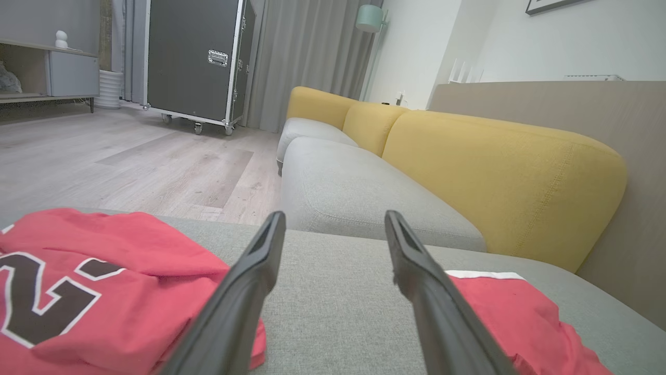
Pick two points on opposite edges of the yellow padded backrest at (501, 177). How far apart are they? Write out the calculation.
True span ≈ 40.8 cm
Edges: (486, 244), (515, 123)
Span in the image = √((515 - 486)² + (244 - 123)²) = 124 px
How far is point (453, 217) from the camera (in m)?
0.78
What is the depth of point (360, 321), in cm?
25.2
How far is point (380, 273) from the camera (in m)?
0.34
